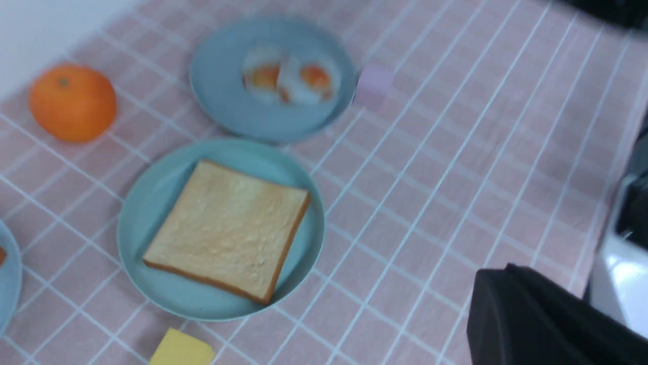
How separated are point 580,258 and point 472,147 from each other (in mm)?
166

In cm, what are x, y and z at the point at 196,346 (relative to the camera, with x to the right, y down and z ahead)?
(-10.1, 12.2, 35.4)

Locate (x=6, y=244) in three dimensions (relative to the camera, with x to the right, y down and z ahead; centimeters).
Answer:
(-28.4, 5.0, 40.6)

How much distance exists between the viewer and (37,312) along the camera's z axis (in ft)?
1.259

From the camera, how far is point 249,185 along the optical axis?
451mm

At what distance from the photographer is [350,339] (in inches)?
16.51

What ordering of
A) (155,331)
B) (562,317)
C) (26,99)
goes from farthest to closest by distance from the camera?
(26,99), (155,331), (562,317)

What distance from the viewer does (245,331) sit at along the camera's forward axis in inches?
15.97

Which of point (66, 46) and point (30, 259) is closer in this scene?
point (30, 259)

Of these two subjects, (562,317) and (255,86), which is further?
(255,86)

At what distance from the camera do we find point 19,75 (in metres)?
0.509

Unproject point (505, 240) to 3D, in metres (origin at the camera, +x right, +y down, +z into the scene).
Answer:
(0.191, 0.056, 0.490)

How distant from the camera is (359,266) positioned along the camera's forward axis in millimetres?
462

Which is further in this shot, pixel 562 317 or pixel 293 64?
pixel 293 64

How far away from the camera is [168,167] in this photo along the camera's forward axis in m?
0.475

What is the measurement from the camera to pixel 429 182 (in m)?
0.515

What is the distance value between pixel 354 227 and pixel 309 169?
3.28 inches

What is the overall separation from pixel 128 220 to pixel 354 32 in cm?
37.7

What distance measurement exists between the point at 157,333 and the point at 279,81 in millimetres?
306

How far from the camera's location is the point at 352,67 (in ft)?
1.798

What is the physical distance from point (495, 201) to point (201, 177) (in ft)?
1.047

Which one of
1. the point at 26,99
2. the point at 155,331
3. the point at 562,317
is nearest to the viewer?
the point at 562,317

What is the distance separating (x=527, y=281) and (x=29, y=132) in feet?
1.730
